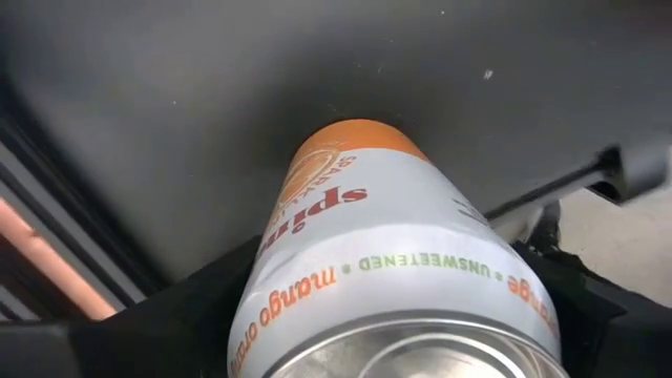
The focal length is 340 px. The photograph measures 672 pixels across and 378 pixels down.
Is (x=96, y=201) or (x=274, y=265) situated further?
(x=96, y=201)

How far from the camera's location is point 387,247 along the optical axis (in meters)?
0.062

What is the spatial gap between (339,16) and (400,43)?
0.032 m

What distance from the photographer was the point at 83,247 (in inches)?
7.18

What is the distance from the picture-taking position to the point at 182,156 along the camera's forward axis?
7.29 inches

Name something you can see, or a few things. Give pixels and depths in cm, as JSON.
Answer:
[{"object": "orange-and-white soda can", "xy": [389, 242], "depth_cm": 6.3}]

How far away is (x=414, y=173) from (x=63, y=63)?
0.176m

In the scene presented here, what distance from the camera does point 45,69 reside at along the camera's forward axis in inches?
6.35

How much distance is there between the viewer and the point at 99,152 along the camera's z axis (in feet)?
0.591

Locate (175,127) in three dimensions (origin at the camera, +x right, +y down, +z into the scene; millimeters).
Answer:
(-86, -34, 178)

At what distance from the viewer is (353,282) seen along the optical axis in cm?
5.9

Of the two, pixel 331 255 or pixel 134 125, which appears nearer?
pixel 331 255

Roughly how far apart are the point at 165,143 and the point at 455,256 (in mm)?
169

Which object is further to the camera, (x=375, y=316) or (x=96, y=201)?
(x=96, y=201)

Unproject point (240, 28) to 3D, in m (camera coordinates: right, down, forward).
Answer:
(-0.046, -0.077, 0.159)

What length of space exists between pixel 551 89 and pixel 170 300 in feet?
0.659

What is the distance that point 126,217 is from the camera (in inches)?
7.77

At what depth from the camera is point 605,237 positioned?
0.223 m
